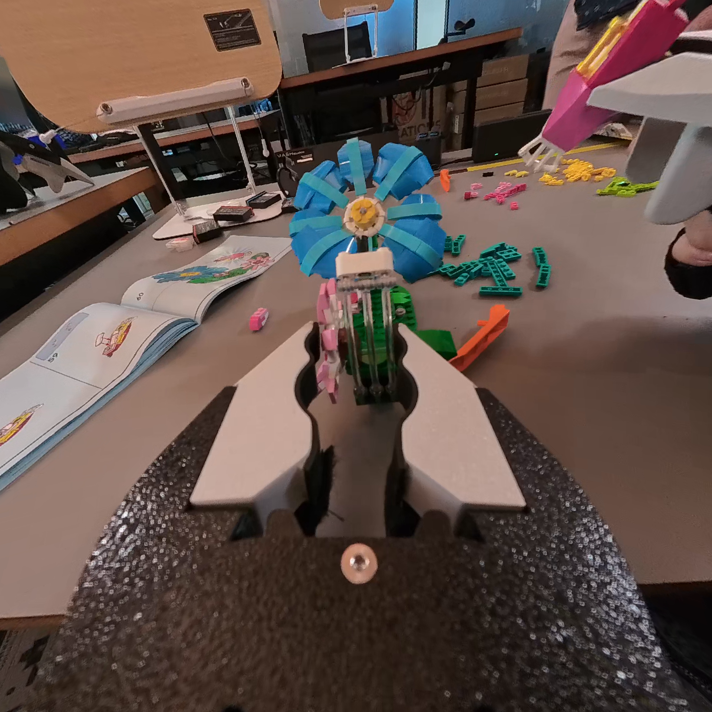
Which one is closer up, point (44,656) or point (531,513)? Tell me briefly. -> Point (531,513), it seems.
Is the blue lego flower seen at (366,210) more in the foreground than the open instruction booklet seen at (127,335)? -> Yes.
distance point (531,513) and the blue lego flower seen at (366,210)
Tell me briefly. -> 7.6 inches or so.
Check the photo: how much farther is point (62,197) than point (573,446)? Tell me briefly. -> Looks like 13.4 inches.
